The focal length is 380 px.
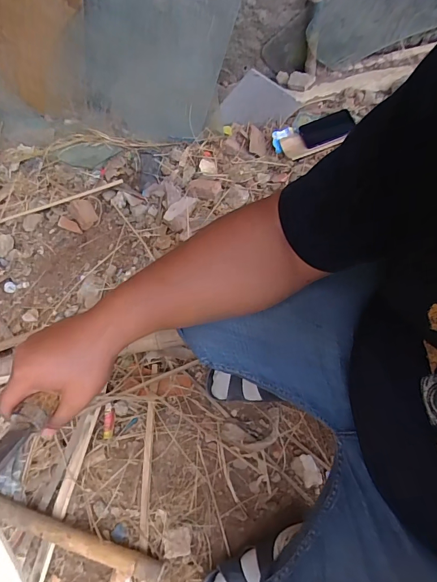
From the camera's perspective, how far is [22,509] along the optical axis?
0.694 m

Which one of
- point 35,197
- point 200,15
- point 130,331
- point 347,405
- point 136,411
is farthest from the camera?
point 35,197

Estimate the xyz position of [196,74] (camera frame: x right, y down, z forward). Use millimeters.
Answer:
(-65, -641, 1110)

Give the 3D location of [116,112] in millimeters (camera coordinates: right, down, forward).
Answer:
(-300, -527, 1105)

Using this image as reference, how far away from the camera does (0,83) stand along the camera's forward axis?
994mm

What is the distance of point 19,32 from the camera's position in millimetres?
909

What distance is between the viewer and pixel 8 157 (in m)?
1.068

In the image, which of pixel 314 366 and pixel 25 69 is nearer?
pixel 314 366

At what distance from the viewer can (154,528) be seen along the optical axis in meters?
0.708

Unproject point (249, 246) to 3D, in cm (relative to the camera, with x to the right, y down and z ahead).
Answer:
(3.2, -4.6, 38.6)

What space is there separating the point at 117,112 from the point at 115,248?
0.441m

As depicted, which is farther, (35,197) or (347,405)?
(35,197)

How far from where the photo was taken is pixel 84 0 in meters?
0.877

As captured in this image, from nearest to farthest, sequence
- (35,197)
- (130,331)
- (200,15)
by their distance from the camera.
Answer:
(130,331)
(200,15)
(35,197)

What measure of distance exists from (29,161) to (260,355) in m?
0.972

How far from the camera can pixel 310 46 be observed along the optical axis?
988 mm

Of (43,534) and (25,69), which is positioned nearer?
(43,534)

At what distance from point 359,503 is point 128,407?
531 mm

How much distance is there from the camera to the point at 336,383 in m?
0.449

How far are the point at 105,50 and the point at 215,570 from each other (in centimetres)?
121.1

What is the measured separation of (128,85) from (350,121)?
64.2 cm

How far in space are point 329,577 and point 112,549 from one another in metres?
0.469

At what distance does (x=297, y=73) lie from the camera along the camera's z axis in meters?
1.065
